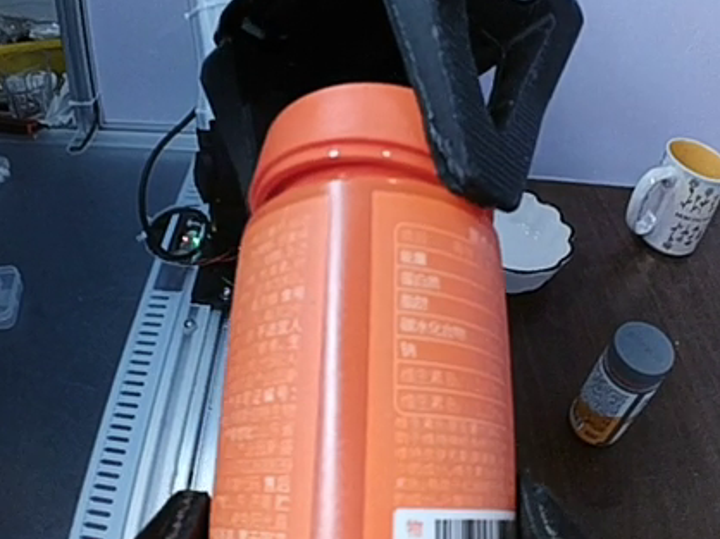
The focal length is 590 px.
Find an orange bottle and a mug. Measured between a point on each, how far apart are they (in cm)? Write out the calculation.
Orange bottle: pixel (366, 507), depth ≈ 6.8 cm
Mug: pixel (676, 197), depth ≈ 59.2 cm
Difference in the image plane ≈ 37.2 cm
Depth difference = 59.2 − 6.8 = 52.4 cm
Distance = √(difference in the image plane² + depth difference²) = √(37.2² + 52.4²) = 64.3 cm
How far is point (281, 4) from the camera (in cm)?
15.8
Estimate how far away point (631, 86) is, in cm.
72.0
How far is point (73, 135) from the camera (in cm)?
73.8
